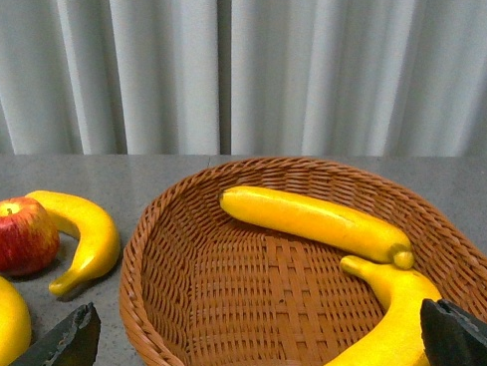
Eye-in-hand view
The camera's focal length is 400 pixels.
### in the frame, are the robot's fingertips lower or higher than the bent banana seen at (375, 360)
In the frame, the robot's fingertips appear higher than the bent banana seen at (375, 360).

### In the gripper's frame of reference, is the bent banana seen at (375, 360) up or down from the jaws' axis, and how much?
Offset is 10.5 cm down.

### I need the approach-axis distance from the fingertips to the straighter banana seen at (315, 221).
I'd say 24.8 cm.

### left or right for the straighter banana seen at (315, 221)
From what I can see, right.

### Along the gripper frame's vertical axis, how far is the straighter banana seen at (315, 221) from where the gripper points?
It's 11.4 cm down.

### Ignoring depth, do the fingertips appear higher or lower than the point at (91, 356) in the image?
In the image, the fingertips appear higher than the point at (91, 356).

